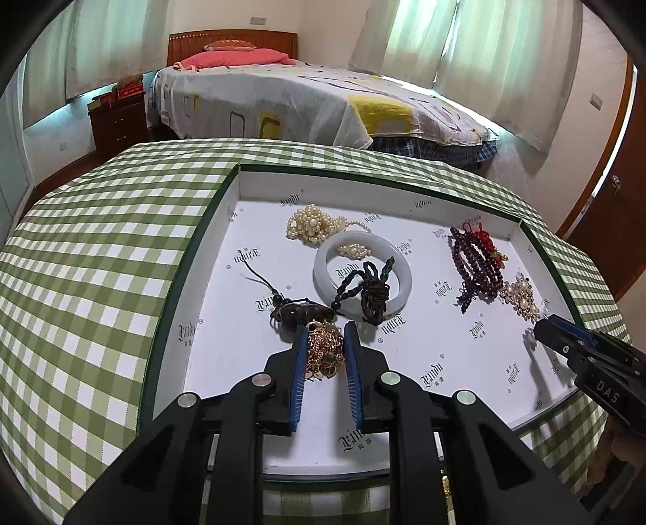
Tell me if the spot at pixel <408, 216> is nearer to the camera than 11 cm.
Nope

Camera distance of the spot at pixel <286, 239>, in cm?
About 18.6 cm from the camera.

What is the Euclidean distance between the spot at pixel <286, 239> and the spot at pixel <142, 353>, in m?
About 0.130 m, straight-line.

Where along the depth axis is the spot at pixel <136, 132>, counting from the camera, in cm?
The spot at pixel <136, 132> sits about 121.2 cm away.

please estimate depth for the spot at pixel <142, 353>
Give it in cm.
Approximately 10.9 cm.

